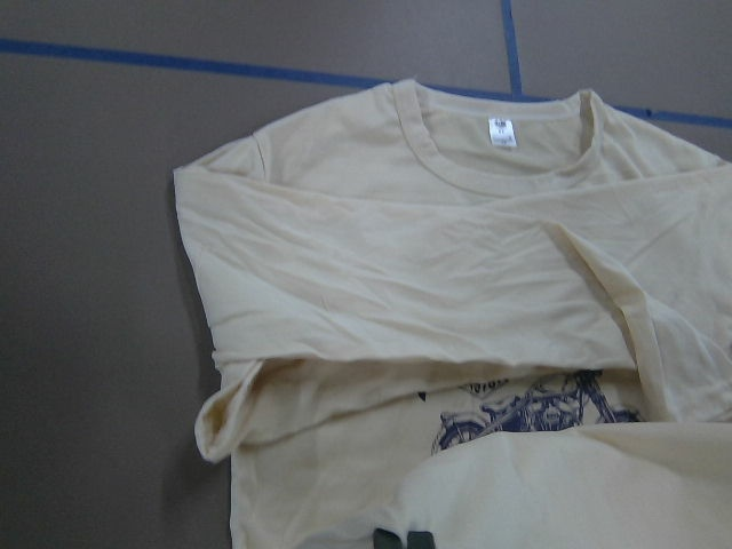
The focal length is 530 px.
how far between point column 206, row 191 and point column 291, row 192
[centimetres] 6 centimetres
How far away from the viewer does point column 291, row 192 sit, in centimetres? 38 centimetres
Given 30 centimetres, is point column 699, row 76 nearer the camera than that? No
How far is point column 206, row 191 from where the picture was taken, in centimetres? 37 centimetres
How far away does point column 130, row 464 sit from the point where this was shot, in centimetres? 32 centimetres
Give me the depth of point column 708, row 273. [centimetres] 44 centimetres
